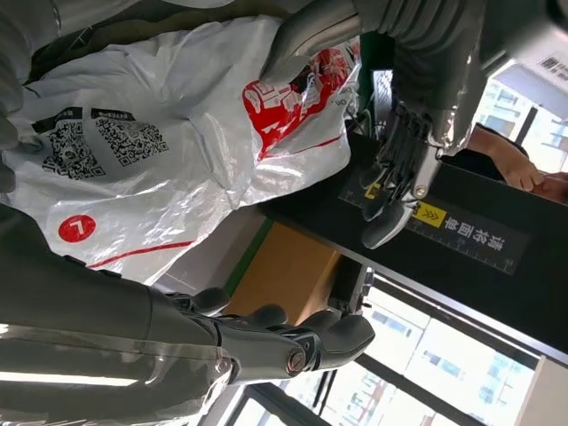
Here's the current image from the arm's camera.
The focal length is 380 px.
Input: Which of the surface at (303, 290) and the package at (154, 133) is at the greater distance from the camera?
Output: The surface at (303, 290).
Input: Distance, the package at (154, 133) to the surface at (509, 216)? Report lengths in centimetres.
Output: 38.5 cm.
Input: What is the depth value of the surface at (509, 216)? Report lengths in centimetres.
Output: 42.7 cm.
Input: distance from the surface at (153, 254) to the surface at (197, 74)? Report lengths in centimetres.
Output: 12.7 cm.
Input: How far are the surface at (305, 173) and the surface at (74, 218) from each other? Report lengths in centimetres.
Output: 22.6 cm.
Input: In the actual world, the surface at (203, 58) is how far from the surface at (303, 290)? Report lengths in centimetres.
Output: 42.0 cm.
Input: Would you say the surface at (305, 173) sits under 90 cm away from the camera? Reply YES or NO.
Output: YES.
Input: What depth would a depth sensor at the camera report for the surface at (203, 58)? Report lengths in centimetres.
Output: 25.2 cm.
